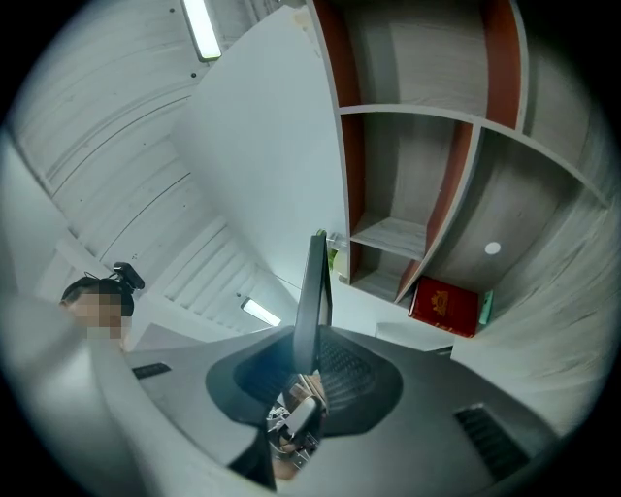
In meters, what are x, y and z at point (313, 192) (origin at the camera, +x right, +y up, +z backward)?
(0.008, 0.208, -0.544)

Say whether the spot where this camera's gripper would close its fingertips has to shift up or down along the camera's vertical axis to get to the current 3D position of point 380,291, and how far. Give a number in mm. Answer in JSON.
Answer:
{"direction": "down", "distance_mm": 143}

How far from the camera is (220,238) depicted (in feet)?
5.357

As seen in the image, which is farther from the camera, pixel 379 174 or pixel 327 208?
pixel 327 208

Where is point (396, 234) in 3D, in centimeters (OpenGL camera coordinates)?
(23.9, 3.4, -37.9)

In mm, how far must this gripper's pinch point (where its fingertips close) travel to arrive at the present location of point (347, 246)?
368

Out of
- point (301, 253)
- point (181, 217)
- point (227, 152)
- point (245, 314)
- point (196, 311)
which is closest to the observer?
point (227, 152)

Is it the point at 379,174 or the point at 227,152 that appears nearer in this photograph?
the point at 379,174

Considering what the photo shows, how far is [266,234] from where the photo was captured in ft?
3.693

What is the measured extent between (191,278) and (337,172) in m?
1.897

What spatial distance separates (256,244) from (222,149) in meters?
0.981

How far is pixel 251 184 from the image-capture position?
0.730m

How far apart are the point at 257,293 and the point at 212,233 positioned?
4.736 feet

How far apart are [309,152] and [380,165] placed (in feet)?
0.745

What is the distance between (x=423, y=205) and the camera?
0.336 m

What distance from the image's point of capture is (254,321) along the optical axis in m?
2.488

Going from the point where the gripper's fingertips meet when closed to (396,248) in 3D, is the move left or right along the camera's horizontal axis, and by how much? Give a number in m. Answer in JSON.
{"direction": "right", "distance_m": 0.226}

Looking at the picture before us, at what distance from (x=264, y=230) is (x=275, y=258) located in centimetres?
45.7

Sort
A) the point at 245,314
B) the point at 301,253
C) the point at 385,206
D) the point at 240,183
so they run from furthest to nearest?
the point at 245,314 → the point at 301,253 → the point at 240,183 → the point at 385,206

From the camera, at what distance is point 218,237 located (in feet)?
5.276

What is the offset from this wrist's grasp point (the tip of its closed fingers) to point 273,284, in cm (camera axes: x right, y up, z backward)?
(-71.0, -66.0, -250.4)

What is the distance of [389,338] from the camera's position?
1.360 metres

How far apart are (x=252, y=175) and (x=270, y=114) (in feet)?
1.129

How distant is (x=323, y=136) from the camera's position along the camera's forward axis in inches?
14.09

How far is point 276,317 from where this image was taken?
8.126 ft

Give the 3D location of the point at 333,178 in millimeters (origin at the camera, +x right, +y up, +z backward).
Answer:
(70, 223, -449)

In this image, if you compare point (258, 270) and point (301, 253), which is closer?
point (301, 253)
